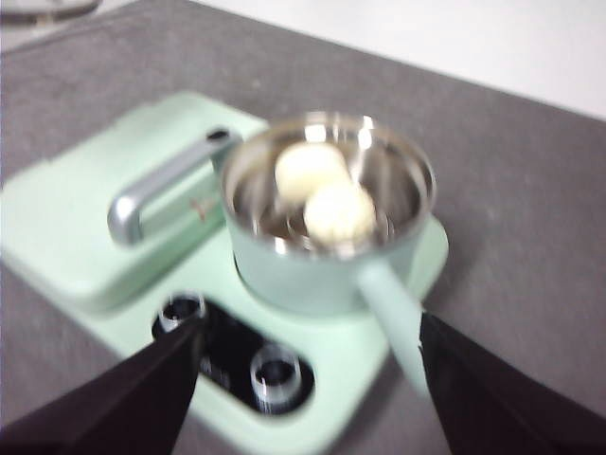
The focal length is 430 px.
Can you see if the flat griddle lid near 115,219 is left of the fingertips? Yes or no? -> Yes.
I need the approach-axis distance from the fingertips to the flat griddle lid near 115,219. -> Around 18.8 cm.
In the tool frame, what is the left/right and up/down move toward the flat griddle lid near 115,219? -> Left by 14.2 cm / down by 3.6 cm.
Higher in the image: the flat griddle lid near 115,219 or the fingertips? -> The flat griddle lid near 115,219.
